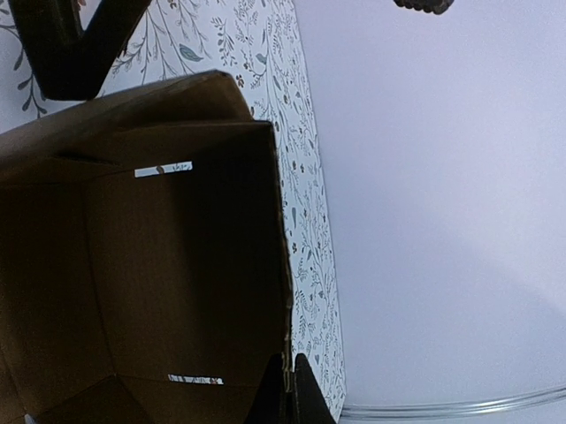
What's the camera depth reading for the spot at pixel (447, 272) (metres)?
Its depth is about 0.579 m.
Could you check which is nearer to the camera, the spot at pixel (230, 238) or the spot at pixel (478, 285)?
It's the spot at pixel (230, 238).
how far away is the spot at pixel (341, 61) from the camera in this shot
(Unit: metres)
Maybe 0.581 m.
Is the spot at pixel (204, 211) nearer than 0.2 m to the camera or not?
Yes.
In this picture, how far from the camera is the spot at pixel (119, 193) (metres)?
Looks like 0.136 m.
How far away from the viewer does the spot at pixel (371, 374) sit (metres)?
About 0.672 m.
